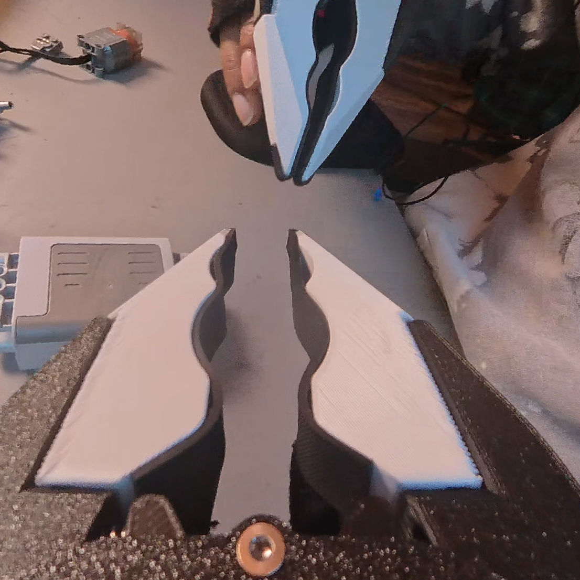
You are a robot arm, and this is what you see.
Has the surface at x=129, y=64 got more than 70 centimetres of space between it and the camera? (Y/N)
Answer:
N
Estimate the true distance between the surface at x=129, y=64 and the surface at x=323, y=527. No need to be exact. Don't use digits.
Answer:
Thirty-seven centimetres
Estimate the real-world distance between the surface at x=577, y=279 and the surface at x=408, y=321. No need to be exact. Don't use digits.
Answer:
Seventeen centimetres
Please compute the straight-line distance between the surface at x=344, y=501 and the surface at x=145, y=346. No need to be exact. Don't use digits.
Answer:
Five centimetres
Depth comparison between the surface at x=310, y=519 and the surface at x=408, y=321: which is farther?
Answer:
The surface at x=310, y=519
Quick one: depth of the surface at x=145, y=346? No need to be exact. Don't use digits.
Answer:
Nine centimetres
